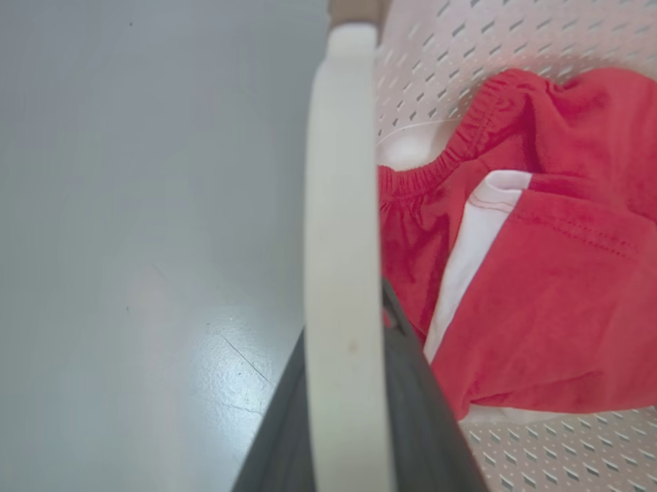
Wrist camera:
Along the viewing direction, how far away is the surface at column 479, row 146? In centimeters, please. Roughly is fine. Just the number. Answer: 16
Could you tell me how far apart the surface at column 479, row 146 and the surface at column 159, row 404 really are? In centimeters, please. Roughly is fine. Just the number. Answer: 23
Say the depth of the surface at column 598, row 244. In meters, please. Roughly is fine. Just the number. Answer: 0.13
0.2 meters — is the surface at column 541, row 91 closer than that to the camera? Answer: Yep
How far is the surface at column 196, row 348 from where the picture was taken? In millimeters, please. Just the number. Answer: 204
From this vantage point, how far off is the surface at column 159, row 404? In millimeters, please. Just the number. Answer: 207
